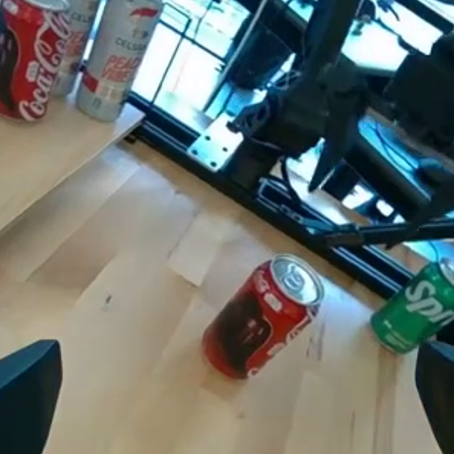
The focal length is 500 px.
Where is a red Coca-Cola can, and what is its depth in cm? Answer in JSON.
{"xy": [31, 32], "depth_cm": 44.9}
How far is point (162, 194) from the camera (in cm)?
62.4
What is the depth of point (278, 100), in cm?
59.4
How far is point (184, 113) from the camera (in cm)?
75.6
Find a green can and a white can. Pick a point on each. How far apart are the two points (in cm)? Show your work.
Green can: pixel (436, 297), depth: about 55.5 cm
White can: pixel (113, 48), depth: about 52.4 cm
Gap across the image: about 44.7 cm
Depth gap = 55.5 - 52.4 = 3.1 cm
Straight-line distance = sqrt(gap across the image^2 + depth gap^2) = sqrt(44.7^2 + 3.1^2) = 44.8 cm
